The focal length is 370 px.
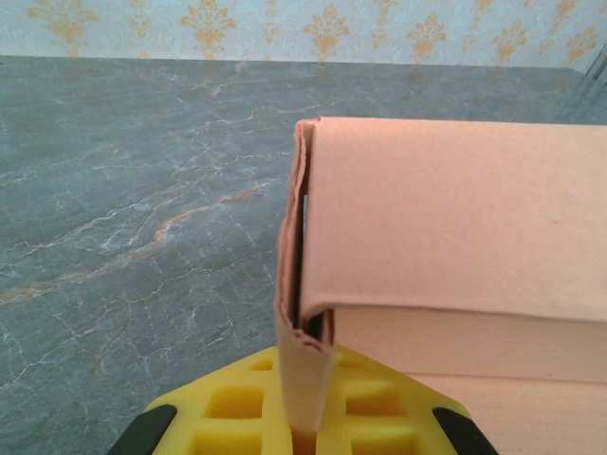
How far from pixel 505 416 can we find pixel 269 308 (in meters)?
0.114

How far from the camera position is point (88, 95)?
0.335 metres

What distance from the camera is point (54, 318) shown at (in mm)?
178

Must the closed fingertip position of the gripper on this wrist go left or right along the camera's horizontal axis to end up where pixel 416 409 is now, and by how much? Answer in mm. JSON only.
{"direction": "right", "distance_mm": 19}

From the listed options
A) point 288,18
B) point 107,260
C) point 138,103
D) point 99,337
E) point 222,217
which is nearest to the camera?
point 99,337

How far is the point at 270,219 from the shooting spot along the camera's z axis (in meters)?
0.249

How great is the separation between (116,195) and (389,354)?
20.0cm

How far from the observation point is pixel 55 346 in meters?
0.168

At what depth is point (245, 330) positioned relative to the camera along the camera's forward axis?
0.187 metres

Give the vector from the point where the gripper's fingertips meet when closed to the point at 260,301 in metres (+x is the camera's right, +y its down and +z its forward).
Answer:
(-0.022, 0.005, 0.107)

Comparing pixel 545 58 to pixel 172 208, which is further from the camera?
pixel 545 58

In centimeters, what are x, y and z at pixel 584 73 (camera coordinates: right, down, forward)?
(48.2, -26.1, 62.3)

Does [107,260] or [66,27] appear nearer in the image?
[107,260]

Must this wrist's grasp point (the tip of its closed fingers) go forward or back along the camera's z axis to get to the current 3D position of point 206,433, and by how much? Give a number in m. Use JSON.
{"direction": "back", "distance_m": 0.035}

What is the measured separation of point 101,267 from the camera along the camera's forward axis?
0.202 m

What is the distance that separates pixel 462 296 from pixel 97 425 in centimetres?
15.7

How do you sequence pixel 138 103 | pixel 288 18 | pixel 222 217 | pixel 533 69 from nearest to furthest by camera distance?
pixel 222 217, pixel 138 103, pixel 288 18, pixel 533 69

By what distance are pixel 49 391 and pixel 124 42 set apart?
0.376 m

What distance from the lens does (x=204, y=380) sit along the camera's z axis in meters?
0.073

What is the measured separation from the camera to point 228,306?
7.70 inches

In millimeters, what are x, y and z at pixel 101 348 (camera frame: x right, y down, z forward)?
(-91, 55, 170)

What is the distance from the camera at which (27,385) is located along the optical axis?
0.508 feet

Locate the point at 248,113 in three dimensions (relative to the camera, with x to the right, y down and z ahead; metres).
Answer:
(-0.047, -0.108, 0.349)

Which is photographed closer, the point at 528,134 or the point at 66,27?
the point at 528,134

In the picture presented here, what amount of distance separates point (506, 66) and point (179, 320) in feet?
2.016

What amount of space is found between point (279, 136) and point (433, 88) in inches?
9.61

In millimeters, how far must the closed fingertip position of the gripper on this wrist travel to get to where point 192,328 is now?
106
